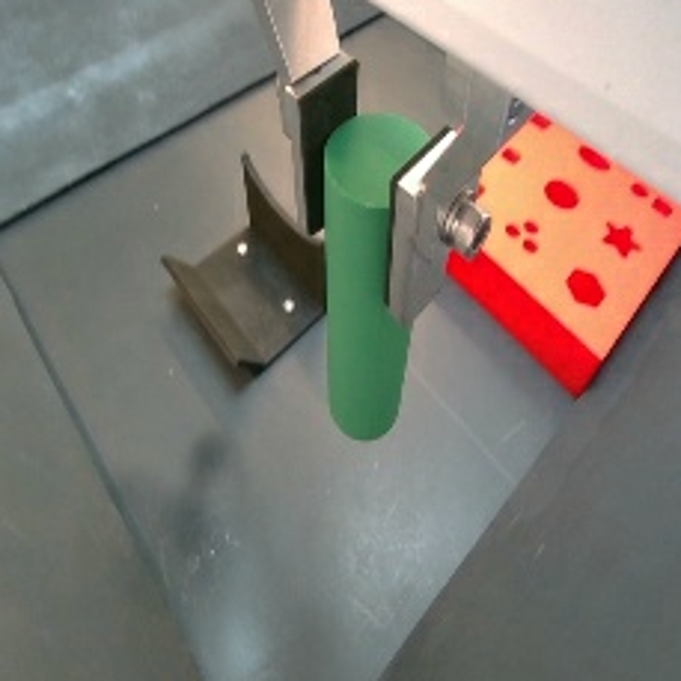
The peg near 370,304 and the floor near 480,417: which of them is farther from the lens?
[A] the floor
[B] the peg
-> A
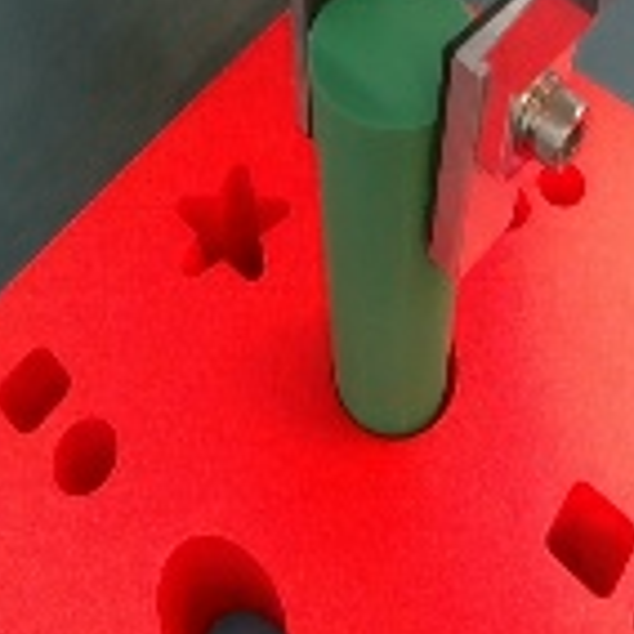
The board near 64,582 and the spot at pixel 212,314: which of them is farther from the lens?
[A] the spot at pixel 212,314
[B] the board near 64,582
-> A
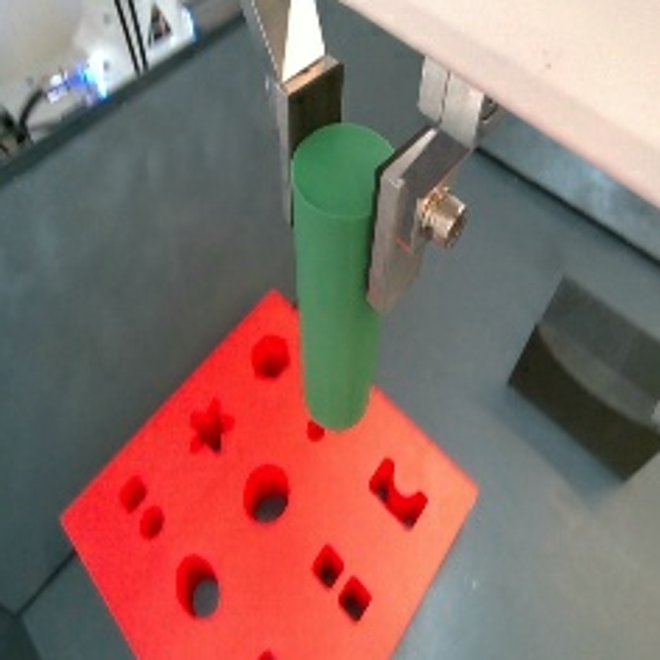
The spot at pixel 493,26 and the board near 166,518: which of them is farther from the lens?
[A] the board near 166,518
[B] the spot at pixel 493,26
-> A
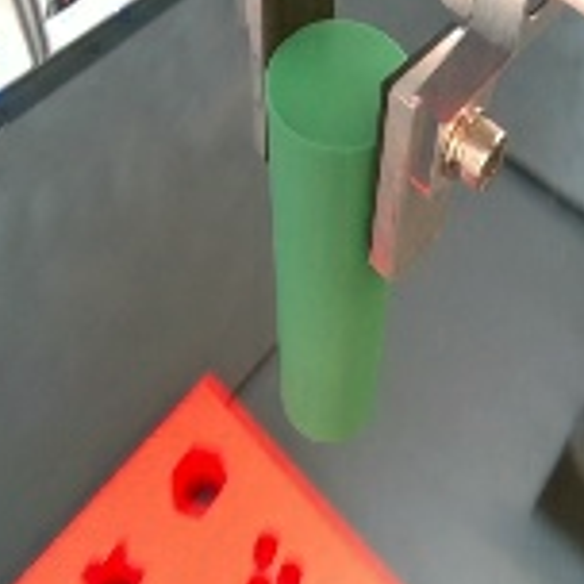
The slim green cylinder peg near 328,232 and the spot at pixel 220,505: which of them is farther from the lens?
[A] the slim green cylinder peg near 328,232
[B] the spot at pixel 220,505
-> B
